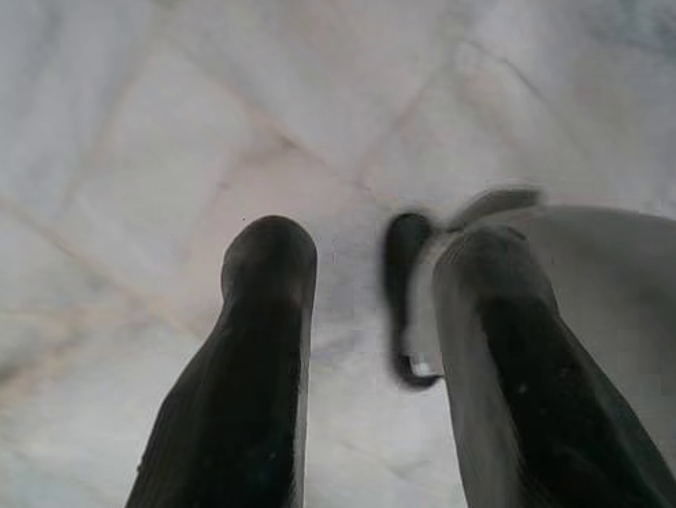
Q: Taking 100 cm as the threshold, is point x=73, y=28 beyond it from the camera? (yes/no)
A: No.
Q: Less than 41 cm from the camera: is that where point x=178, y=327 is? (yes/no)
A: No.
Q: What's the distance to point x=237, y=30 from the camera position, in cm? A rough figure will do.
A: It's 54 cm away.
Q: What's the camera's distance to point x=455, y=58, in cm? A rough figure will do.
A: Maybe 54 cm.
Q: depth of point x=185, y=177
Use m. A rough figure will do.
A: About 0.56 m from the camera.
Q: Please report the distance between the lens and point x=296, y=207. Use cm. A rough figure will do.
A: Depth: 56 cm.
